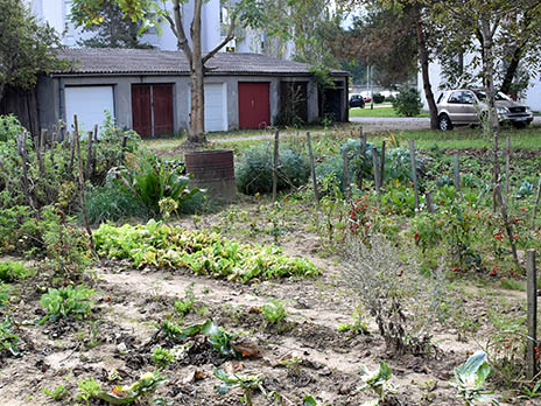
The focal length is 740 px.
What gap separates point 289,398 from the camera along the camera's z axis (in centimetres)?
392

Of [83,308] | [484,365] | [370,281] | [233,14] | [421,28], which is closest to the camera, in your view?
[484,365]

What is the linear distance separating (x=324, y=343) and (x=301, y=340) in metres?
0.17

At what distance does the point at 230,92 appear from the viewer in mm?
29343

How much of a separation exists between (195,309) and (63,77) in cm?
1970

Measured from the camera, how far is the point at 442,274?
4.91 metres

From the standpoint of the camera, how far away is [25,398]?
4.11m

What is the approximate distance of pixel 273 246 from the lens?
7.31 meters

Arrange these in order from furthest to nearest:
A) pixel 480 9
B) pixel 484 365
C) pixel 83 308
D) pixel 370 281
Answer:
pixel 480 9, pixel 83 308, pixel 370 281, pixel 484 365

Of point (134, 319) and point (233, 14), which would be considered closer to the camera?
point (134, 319)

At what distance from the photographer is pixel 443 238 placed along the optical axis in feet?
22.1

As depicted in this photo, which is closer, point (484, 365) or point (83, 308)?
point (484, 365)

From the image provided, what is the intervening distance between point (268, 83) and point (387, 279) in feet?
87.3

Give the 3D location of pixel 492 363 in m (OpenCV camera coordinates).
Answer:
(1.27, 0.92, 4.23)

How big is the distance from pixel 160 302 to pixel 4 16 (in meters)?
18.0

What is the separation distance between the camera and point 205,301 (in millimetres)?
5799

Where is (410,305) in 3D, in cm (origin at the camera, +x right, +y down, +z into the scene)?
(101, 74, 532)

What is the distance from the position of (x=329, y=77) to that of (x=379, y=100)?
2540cm

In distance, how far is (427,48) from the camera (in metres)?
26.2

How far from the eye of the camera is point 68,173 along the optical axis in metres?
9.80

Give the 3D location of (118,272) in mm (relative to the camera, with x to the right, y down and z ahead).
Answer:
(-1447, 660, 6987)

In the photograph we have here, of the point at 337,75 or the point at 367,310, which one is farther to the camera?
the point at 337,75

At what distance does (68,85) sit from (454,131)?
12900mm
